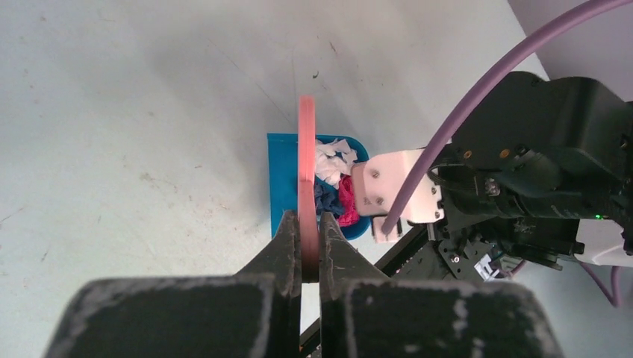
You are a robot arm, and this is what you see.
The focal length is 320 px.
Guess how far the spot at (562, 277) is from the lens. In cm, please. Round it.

55 cm

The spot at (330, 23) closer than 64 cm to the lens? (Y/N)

Y

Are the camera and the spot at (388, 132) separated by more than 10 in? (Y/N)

Y

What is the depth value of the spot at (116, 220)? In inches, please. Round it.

14 in

